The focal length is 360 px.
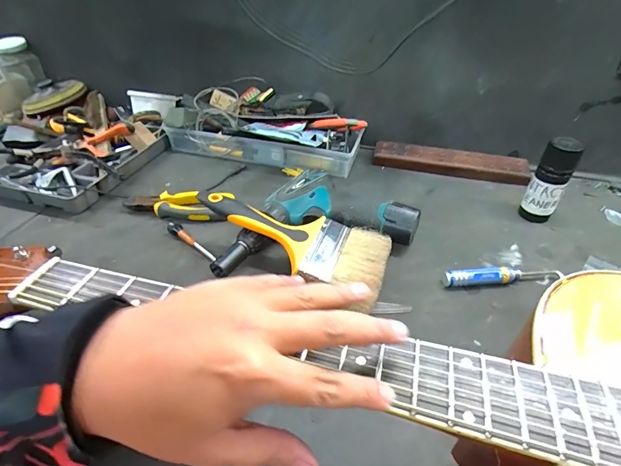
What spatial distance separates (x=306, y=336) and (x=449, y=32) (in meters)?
0.537

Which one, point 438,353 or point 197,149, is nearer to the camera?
point 438,353

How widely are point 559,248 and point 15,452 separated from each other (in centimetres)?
54.3

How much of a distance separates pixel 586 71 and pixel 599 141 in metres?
0.116

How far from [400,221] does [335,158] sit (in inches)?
7.52

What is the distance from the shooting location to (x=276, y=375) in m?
0.171

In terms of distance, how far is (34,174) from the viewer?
1.746ft

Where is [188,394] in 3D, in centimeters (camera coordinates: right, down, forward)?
(-5.6, 7.4, 16.5)

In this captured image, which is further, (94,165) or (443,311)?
(94,165)

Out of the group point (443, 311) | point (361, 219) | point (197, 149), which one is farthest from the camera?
point (197, 149)

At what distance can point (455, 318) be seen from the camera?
1.280 ft

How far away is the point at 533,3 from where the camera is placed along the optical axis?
48.6cm

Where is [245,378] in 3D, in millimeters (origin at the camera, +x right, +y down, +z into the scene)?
(-29, 66, 165)

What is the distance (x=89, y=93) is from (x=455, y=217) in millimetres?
688

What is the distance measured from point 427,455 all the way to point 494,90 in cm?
51.8

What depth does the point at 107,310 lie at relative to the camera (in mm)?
193

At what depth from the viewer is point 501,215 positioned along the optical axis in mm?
527

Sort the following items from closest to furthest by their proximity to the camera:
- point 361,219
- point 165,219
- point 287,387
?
point 287,387 < point 361,219 < point 165,219

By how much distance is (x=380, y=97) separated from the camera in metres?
0.610

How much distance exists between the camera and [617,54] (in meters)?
0.489

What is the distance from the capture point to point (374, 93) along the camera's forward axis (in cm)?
60.8

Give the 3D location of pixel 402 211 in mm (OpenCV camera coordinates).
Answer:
(113, -26, 443)
